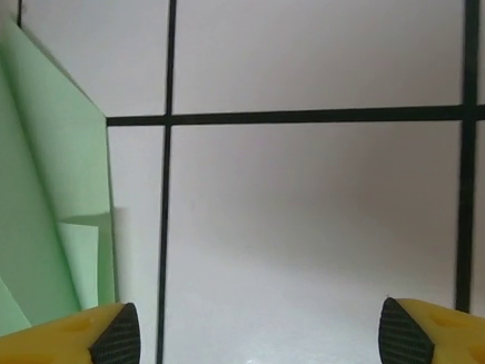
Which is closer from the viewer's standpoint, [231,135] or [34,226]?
[231,135]

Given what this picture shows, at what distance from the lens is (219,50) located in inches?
5.84

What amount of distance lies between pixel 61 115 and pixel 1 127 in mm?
30

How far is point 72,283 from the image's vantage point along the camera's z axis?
19.2 cm

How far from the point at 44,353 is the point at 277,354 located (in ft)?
0.274

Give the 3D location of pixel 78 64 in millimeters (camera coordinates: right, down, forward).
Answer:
(-71, -51, 189)

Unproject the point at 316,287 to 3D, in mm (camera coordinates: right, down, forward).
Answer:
(22, 31, 131)

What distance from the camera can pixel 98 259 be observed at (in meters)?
0.183

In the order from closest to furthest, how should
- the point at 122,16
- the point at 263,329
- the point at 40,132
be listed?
the point at 263,329 → the point at 122,16 → the point at 40,132

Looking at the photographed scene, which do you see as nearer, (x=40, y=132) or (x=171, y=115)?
(x=171, y=115)

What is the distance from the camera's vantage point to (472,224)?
108mm

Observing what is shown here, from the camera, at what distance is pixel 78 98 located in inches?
7.41

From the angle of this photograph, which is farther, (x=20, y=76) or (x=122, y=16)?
(x=20, y=76)

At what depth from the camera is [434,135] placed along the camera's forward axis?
0.112m

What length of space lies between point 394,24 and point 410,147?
3.4 centimetres

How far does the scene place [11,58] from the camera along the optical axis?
0.707 feet

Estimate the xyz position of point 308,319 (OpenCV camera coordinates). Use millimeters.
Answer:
(20, 41, 133)

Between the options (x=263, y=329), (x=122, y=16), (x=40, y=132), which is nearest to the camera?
(x=263, y=329)

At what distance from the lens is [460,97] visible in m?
0.109

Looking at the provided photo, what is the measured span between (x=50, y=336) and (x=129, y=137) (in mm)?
106

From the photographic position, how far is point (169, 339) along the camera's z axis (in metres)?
0.162

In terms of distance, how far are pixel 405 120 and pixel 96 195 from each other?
0.411 feet

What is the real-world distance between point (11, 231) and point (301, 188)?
0.409 feet
